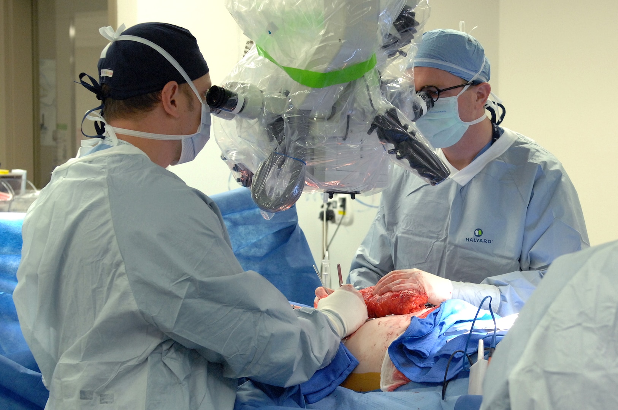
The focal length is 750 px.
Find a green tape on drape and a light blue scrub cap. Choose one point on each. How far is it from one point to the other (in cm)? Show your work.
Green tape on drape: pixel (324, 76), depth ≈ 114.0 cm
Light blue scrub cap: pixel (453, 54), depth ≈ 163.0 cm
Gap across the image ≈ 31.9 cm
Depth gap = 163.0 − 114.0 = 49.0 cm
Total distance = √(gap across the image² + depth gap²) = √(31.9² + 49.0²) = 58.5 cm
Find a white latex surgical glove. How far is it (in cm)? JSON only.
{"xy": [416, 283], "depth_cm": 153.9}
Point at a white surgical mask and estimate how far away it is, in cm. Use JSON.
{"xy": [186, 139], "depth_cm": 131.8}
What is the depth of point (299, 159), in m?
1.202
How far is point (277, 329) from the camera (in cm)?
119.7
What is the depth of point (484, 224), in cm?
168.7
